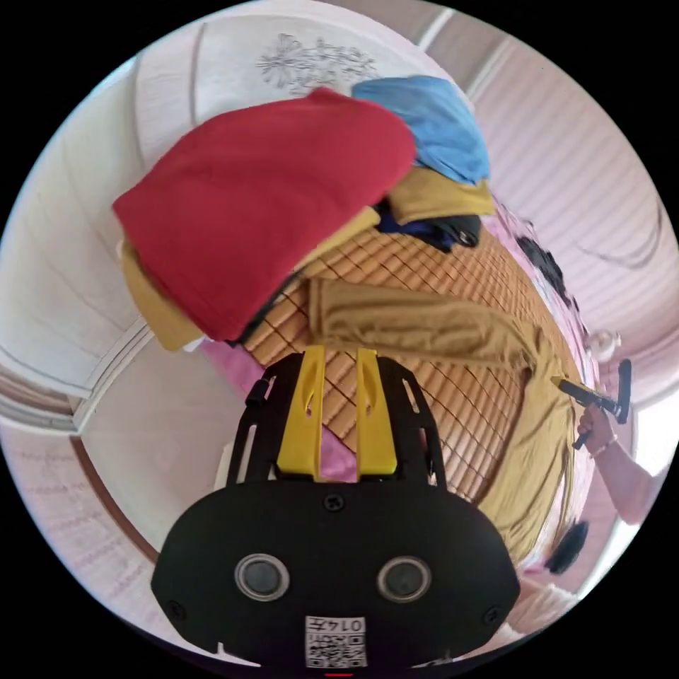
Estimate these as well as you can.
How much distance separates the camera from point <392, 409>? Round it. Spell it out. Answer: three inches
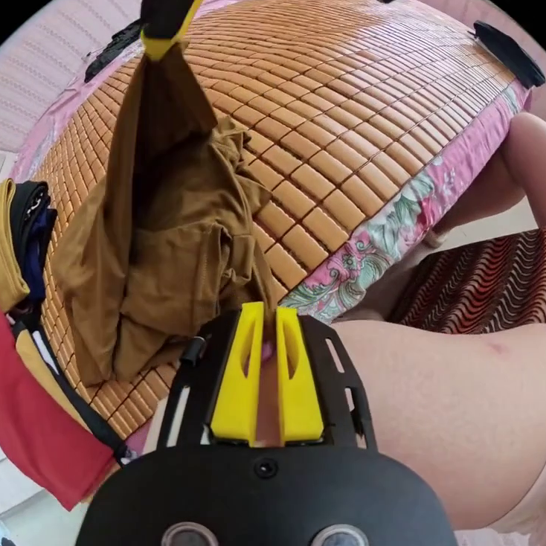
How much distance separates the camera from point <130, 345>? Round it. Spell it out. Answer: eight inches
